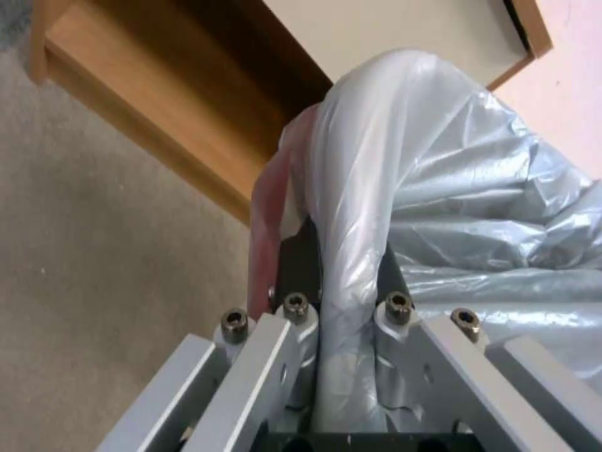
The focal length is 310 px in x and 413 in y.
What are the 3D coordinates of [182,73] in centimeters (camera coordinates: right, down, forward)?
(-18.2, -17.7, 47.0)

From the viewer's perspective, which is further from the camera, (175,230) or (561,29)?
(561,29)

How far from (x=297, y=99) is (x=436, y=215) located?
1.754 ft

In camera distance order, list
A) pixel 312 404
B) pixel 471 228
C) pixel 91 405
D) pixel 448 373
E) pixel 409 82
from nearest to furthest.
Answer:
1. pixel 448 373
2. pixel 312 404
3. pixel 409 82
4. pixel 471 228
5. pixel 91 405

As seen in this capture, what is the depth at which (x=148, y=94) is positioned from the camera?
42.2 cm

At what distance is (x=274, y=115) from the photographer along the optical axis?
0.59 metres

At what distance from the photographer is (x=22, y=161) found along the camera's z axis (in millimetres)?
364

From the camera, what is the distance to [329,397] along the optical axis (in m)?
0.09

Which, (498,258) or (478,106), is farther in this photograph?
(498,258)

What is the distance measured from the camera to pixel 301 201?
128 mm

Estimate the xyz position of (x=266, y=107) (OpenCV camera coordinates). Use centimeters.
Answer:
(-6.4, -16.9, 57.8)

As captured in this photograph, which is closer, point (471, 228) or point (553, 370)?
point (553, 370)

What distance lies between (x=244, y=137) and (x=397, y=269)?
452 millimetres

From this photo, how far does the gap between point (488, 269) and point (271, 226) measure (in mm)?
115

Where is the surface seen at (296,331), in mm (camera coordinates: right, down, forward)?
(-1, 23, 90)

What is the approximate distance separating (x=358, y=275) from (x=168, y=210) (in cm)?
43.6

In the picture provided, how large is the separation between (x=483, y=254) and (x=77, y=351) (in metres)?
0.41

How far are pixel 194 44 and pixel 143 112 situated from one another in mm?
146

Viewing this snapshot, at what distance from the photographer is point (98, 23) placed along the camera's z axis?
403 mm

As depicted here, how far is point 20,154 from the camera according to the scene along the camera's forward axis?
36.4 cm

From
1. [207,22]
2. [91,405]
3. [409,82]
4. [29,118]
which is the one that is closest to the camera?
[409,82]

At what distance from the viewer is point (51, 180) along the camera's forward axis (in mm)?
377

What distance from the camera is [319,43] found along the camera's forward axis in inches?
11.96
